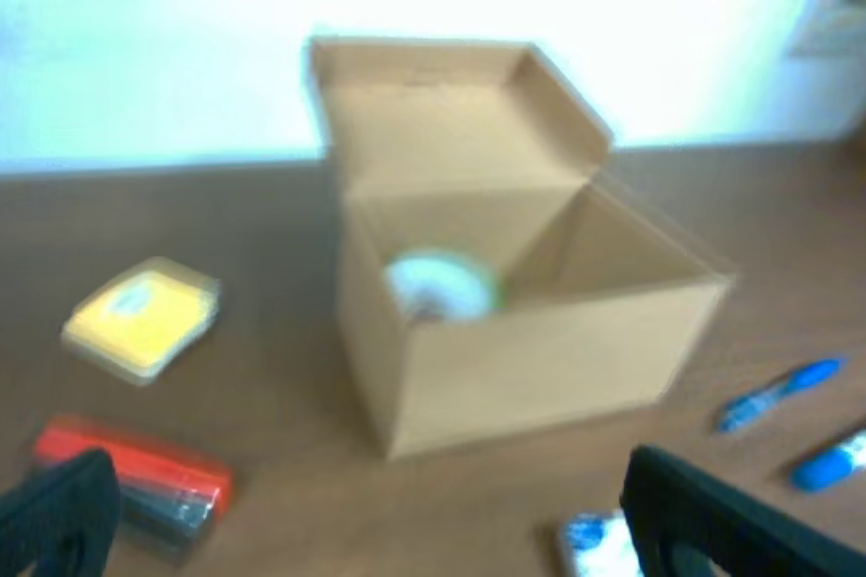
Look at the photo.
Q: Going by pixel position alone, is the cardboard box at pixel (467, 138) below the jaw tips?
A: no
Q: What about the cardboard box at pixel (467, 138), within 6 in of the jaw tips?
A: no
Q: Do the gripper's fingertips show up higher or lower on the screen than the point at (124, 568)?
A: higher
